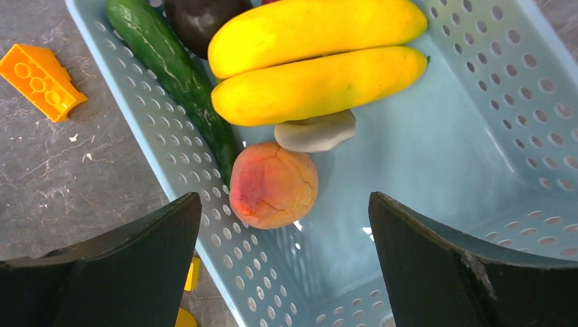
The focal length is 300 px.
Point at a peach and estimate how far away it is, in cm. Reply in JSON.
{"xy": [273, 178], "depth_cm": 18.3}
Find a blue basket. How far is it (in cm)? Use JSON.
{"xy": [462, 146], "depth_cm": 21.8}
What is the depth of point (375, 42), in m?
0.185
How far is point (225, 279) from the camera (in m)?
0.169
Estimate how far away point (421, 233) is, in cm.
9.2
